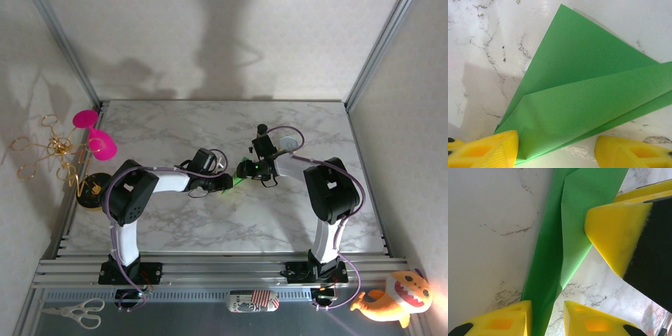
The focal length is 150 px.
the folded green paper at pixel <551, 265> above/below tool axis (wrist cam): up: 0.023 meters
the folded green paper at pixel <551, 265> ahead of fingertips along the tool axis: 0.015 meters
